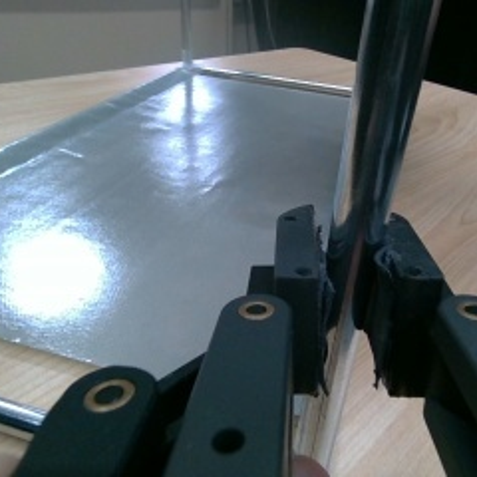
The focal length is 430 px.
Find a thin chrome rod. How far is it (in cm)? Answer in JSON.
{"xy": [394, 48], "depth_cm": 6.9}
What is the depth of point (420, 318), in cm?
7.9
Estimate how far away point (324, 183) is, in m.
0.328
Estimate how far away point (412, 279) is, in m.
0.076
